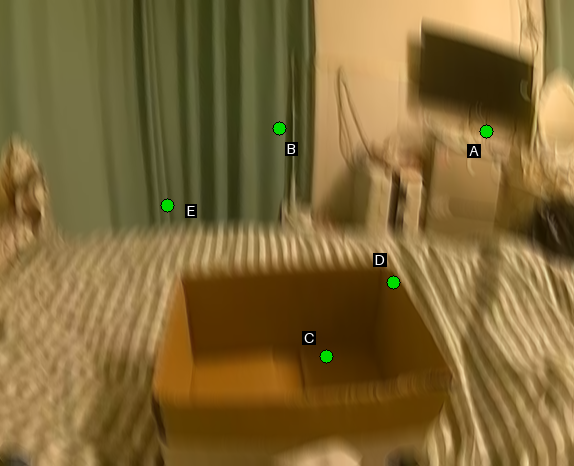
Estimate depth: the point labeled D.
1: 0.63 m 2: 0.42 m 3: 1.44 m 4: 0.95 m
2
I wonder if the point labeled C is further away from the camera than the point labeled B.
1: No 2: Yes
1
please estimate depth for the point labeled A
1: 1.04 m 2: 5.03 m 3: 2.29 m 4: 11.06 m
3
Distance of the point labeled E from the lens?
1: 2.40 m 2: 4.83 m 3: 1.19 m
1
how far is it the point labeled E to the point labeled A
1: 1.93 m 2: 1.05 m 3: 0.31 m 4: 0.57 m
1
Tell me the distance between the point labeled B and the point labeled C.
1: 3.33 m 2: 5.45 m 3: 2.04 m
3
